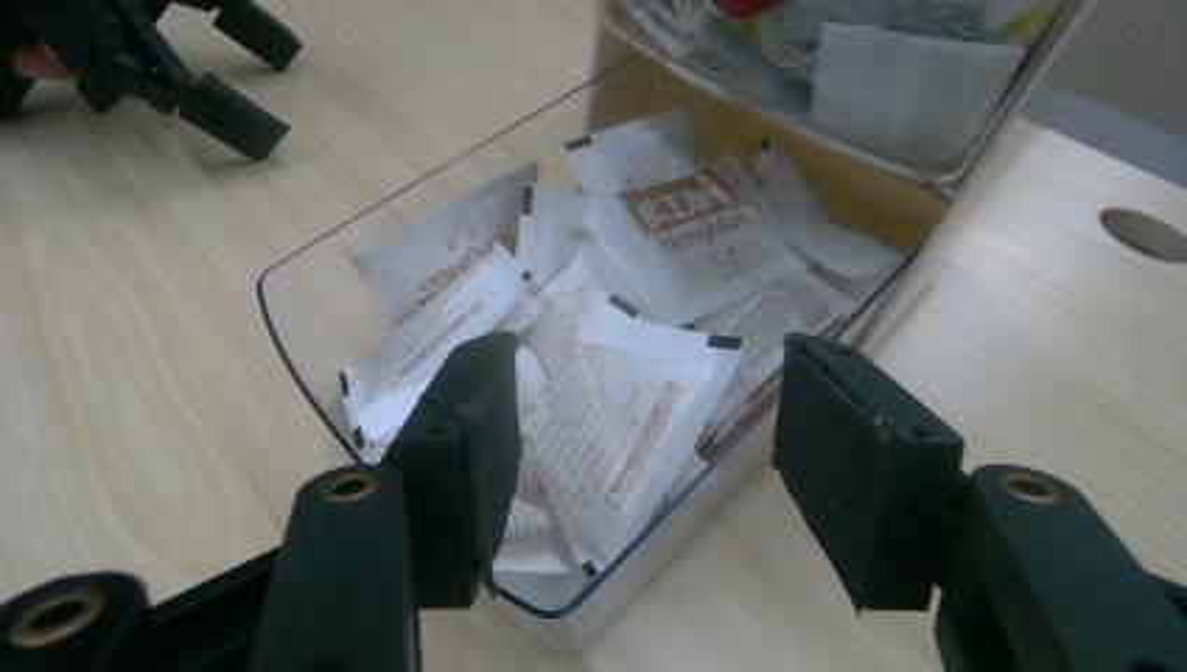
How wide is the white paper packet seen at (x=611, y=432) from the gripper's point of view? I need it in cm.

3.7cm

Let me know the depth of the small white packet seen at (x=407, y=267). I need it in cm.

19.0cm

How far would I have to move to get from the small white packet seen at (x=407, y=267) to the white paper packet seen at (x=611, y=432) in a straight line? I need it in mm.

87mm

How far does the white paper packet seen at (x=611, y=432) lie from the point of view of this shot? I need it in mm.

149mm

